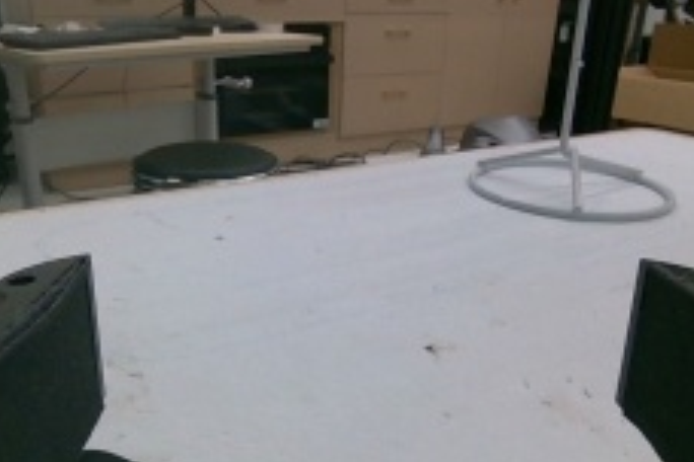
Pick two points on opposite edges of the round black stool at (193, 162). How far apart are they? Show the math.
True span: about 28.6 cm
Edge pixels: (136, 169), (269, 154)
Apparent span = sqrt((269 - 136)^2 + (169 - 154)^2) = 134 px
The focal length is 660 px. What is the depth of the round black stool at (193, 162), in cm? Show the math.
Depth = focal length * true span / apparent span = 660 * 28.6 / 134 = 140.9 cm
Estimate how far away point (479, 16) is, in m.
3.140
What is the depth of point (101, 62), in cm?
137.7
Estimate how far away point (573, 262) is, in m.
0.349
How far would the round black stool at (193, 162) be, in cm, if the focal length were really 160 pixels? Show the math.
Depth = focal length * true span / apparent span = 160 * 28.6 / 134 = 34.1 cm
